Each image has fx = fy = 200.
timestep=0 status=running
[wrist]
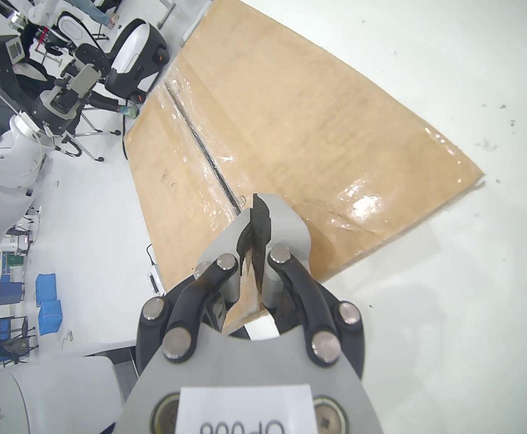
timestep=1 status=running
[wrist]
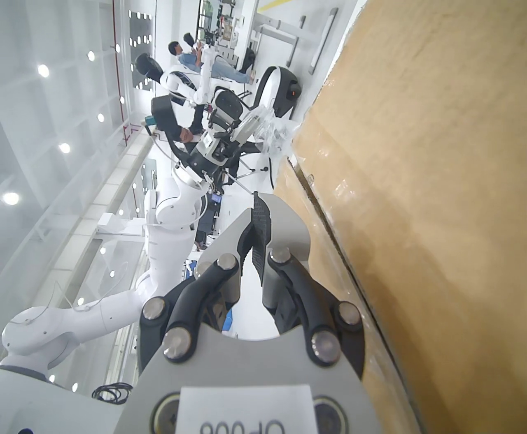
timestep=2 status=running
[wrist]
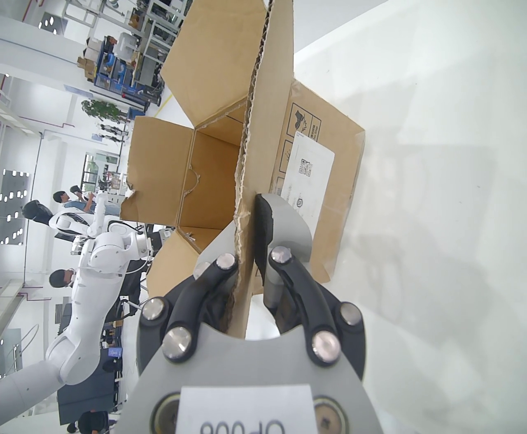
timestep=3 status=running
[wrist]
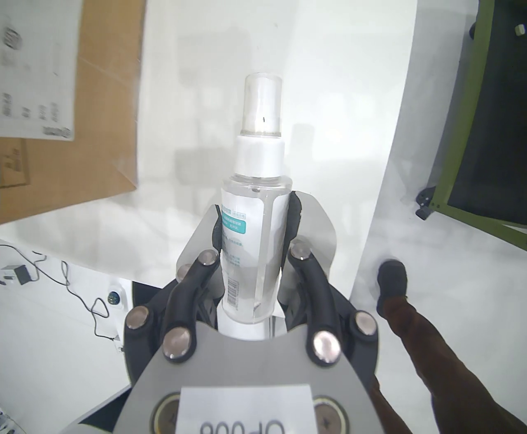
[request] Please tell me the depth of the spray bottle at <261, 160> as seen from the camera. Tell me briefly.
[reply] Somewhere near 0.10 m.
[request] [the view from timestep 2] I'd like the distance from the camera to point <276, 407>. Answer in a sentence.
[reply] That's 0.04 m.
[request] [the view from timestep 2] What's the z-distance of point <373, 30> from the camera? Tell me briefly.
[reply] Roughly 0.29 m.
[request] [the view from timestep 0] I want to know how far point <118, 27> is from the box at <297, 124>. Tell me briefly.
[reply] Around 4.23 m.
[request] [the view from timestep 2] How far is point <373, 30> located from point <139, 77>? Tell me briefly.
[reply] Straight line: 5.22 m.
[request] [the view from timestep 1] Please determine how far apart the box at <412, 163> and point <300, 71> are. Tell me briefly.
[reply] About 2.35 m apart.
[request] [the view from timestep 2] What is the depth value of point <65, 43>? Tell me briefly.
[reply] Roughly 3.83 m from the viewpoint.
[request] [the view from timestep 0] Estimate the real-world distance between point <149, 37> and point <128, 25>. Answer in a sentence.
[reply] My estimate is 0.33 m.
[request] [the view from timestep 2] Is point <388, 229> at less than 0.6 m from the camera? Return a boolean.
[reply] True
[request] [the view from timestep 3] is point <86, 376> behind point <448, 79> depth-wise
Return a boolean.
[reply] True
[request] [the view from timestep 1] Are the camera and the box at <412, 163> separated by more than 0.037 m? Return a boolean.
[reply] True
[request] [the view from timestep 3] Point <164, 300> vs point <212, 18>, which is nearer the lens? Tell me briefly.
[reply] Going with point <164, 300>.
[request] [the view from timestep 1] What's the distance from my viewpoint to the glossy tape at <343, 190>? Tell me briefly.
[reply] About 0.12 m.
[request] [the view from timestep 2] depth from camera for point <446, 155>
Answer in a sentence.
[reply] That's 0.21 m.
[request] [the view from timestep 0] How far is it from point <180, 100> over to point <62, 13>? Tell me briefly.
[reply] Approximately 2.14 m.
